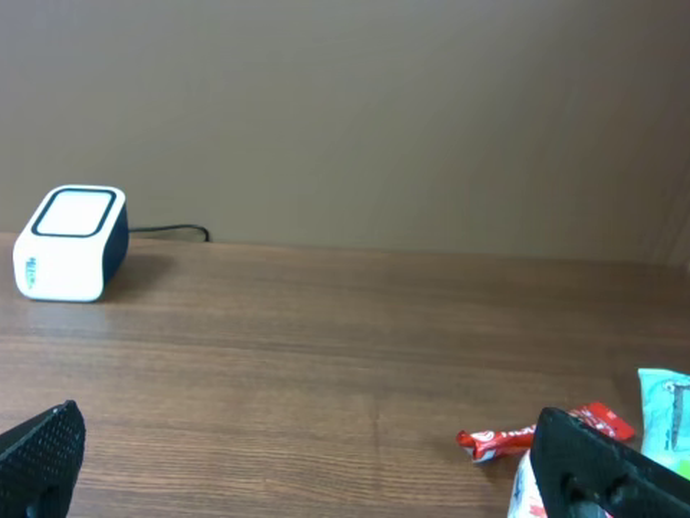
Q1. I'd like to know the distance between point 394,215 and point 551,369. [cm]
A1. 27.5 cm.

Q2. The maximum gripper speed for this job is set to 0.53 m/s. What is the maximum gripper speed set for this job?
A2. 0.53 m/s

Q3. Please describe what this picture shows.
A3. The picture shows a brown table against a plain wall, with a white and dark blue device and a black cable at the left, colourful packets at the lower right, and black gripper fingers at the lower edges.

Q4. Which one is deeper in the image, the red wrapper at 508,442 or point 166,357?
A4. Point 166,357.

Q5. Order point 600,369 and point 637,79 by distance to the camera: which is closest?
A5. Point 600,369.

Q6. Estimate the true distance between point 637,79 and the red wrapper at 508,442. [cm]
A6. 48.7 cm.

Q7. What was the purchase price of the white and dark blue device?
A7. The photo cannot show its price.

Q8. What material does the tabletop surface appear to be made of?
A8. Wood or wood-effect laminate

